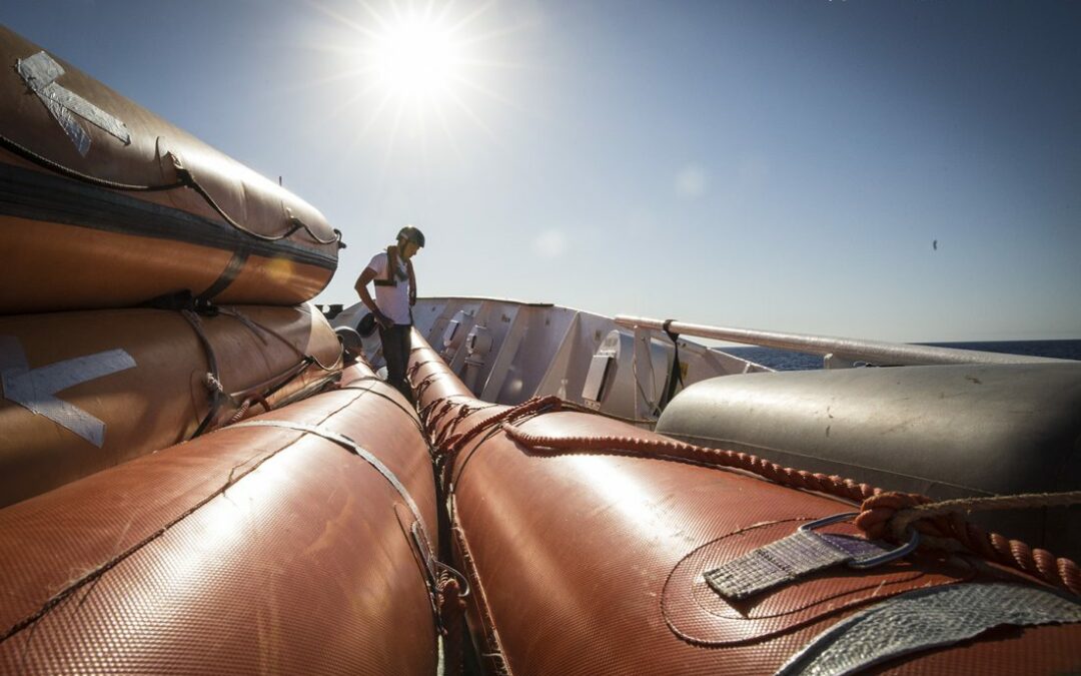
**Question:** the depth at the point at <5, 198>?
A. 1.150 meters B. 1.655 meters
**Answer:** B. 1.655 meters

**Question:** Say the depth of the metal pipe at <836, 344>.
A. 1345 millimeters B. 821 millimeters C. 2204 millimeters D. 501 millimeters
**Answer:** C. 2204 millimeters

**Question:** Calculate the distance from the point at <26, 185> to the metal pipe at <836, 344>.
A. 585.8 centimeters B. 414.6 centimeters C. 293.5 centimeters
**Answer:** C. 293.5 centimeters

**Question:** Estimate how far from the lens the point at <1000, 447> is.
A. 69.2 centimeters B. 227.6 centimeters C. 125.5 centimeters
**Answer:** C. 125.5 centimeters

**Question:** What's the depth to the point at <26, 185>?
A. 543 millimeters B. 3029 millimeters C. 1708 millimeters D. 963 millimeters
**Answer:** C. 1708 millimeters

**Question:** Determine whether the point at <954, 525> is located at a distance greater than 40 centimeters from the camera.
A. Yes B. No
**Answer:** A. Yes

